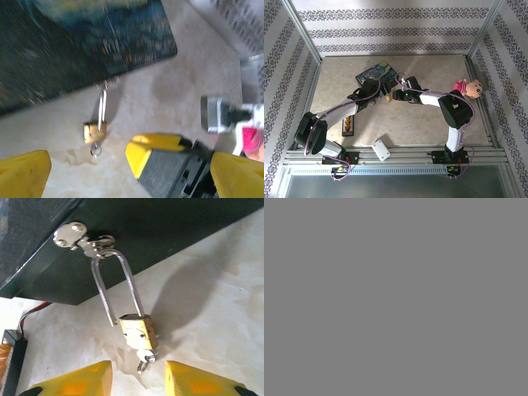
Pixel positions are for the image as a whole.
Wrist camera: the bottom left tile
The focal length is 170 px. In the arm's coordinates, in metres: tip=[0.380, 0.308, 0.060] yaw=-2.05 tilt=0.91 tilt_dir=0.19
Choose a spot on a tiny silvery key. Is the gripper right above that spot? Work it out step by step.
Tiny silvery key: pixel (145, 360)
Going straight down, the gripper lands at: (177, 361)
Offset right in the picture ≈ -0.029 m
Offset up in the picture ≈ -0.001 m
Picture right, in the arm's axes = (cos(yaw), sin(yaw)) = (cos(-2.05), sin(-2.05)) = (-0.461, -0.887)
Picture up, in the arm's axes = (-sin(yaw), cos(yaw)) = (0.887, -0.461)
Move = offset right × picture right + offset up × picture up = -0.029 × (-0.461, -0.887) + (-0.001) × (0.887, -0.461) = (0.012, 0.026) m
Target = tip + move = (0.380, 0.308) + (0.012, 0.026) = (0.392, 0.334) m
Length of the move = √(0.012² + 0.026²) = 0.029 m
Lined up (within 0.02 m)? 0.029 ≥ 0.02, so no
